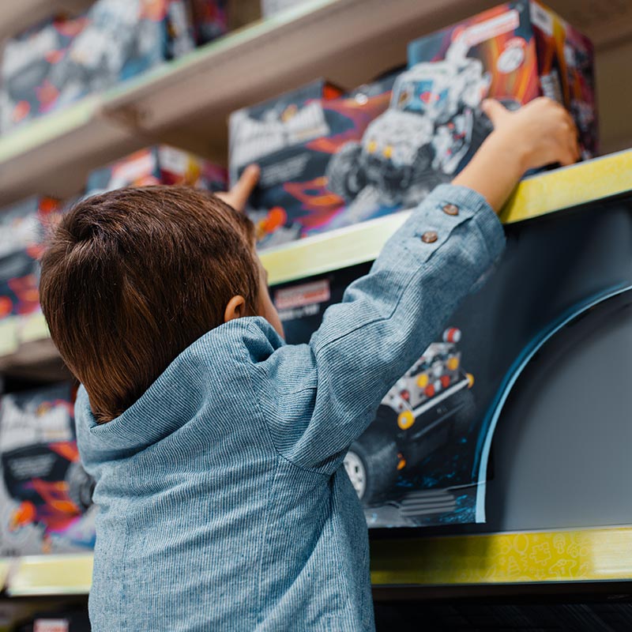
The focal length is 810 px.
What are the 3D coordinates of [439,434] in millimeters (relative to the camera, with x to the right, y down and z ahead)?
(119, 114, 779)

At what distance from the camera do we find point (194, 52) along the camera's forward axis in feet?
3.95

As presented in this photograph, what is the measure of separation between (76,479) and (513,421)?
2.29 ft

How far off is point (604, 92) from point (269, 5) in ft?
1.64

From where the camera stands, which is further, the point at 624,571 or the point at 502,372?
the point at 502,372

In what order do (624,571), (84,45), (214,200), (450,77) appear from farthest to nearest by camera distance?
(84,45)
(450,77)
(214,200)
(624,571)

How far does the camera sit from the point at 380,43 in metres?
1.14

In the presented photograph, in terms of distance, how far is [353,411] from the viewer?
2.07 feet

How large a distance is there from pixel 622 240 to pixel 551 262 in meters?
0.06

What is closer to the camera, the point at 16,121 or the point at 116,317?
the point at 116,317

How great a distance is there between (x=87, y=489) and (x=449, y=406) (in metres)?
0.61

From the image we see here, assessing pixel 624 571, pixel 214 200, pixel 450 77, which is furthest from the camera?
pixel 450 77

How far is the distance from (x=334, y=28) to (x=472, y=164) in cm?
45

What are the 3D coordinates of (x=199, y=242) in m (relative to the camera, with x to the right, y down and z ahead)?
(-0.10, -0.06, 0.68)

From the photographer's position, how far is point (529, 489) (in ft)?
2.33

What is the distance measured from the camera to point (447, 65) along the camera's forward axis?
34.9 inches

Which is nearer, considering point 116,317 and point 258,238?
point 116,317

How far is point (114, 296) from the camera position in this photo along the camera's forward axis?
26.1 inches

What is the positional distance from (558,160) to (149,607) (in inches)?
21.4

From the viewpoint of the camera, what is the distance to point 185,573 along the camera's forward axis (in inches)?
24.5

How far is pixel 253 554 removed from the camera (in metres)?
0.61

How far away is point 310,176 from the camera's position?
101cm

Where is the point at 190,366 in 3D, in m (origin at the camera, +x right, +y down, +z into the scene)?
(-0.10, 0.04, 0.64)
